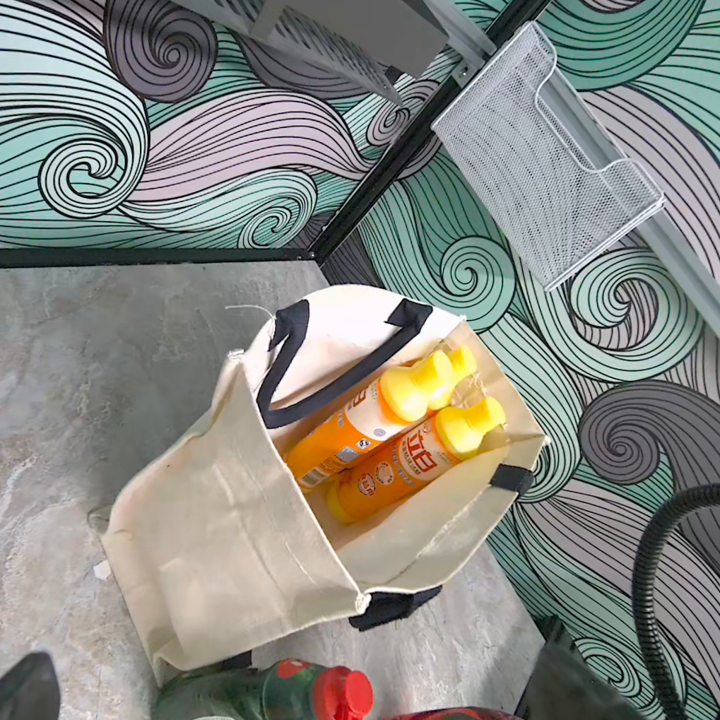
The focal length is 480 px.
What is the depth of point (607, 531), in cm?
72.2
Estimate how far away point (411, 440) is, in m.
0.505
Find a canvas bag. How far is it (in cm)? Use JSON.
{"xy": [229, 567], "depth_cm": 30.1}
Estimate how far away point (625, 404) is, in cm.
67.6
